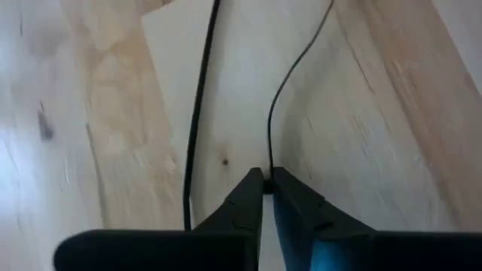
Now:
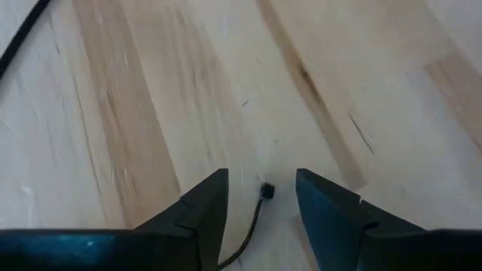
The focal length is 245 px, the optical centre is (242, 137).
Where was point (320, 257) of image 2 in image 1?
on the gripper
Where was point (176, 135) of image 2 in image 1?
out of view
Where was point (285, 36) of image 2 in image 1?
out of view
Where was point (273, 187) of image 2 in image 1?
moved
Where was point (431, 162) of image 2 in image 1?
out of view
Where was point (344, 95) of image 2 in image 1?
out of view
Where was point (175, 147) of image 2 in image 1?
out of view
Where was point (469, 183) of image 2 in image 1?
out of view
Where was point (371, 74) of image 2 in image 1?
out of view
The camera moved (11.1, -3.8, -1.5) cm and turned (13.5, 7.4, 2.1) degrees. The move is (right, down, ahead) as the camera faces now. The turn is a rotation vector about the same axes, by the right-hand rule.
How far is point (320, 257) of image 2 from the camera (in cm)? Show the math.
Match in image 1: it moves with the camera, so can't triangulate
Estimated depth: about 8.2 cm
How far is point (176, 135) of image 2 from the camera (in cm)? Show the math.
Match in image 1: out of view, so can't triangulate
Estimated depth: about 12.8 cm
